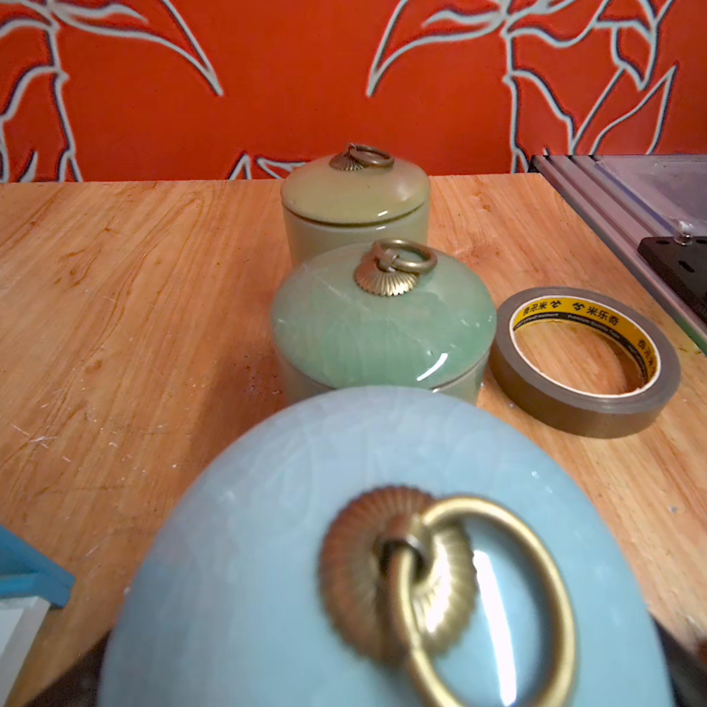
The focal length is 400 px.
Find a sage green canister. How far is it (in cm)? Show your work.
Position in the image: (385, 315)
Endpoints: (271, 320), (495, 322)
Size in the image = sqrt((495 - 271)^2 + (322 - 320)^2) = 224 px
Real size: about 7.6 cm
Depth = focal length * real size / size in the image = 400 * 7.6 / 224 = 13.6 cm
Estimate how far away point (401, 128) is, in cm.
48.0
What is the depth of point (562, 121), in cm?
48.3
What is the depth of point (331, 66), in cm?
43.8
